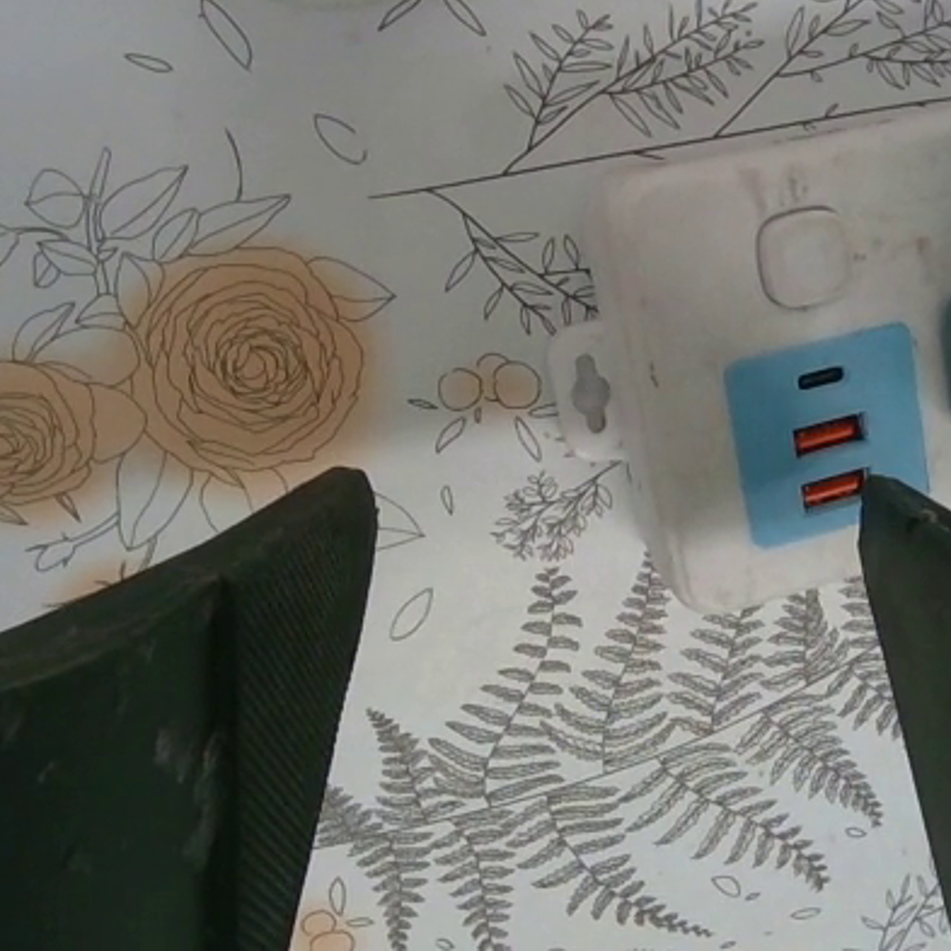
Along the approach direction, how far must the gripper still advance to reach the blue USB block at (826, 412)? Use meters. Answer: 0.017
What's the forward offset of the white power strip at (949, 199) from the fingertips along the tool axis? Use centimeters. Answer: 4.2
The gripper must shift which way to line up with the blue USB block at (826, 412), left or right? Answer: right
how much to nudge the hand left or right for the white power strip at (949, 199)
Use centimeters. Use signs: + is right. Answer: +5.6
